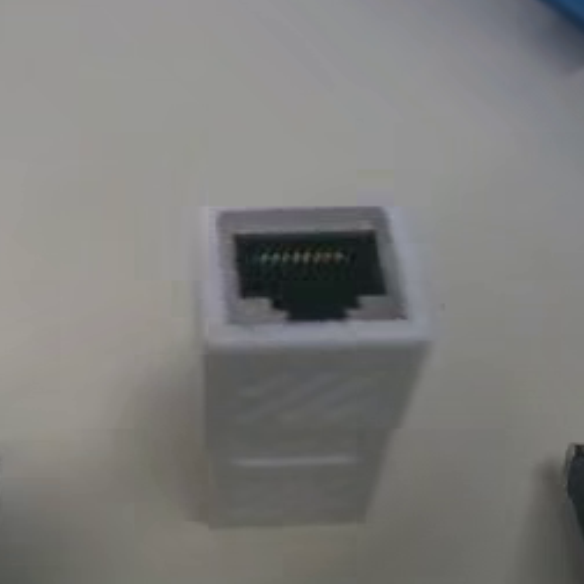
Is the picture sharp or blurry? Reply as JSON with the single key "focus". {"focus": "blurry"}
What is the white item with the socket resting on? It is resting on a pale, plain surface.
Could you estimate how far the untouched white coupler at (311, 360) is from the camera? No need to be exact. Reply in plain English. Estimated at 82 millimetres.
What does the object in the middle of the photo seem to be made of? It seems to be made mostly of white plastic.
Not the length, the width: how wide is the untouched white coupler at (311, 360)? No need to be exact. Reply in plain English. Maybe 20 millimetres.
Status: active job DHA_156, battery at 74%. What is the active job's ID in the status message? DHA_156
